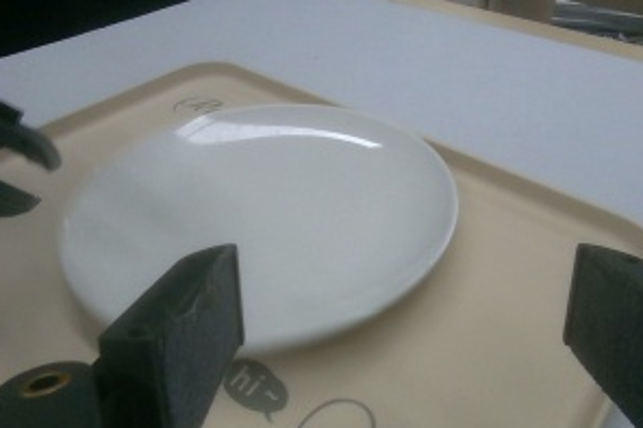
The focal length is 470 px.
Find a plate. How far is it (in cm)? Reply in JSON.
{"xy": [300, 181], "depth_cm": 28.5}
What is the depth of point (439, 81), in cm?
37.9
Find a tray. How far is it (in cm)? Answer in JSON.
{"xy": [442, 407], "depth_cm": 18.1}
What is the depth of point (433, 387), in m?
0.19
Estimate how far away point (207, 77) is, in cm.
38.8
